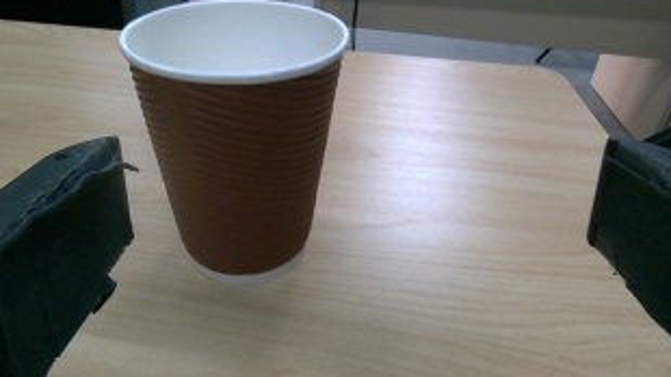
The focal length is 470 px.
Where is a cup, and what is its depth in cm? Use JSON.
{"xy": [234, 135], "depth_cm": 16.3}
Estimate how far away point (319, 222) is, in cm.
25.4
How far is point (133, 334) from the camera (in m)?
0.190
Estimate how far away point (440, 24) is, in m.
1.506
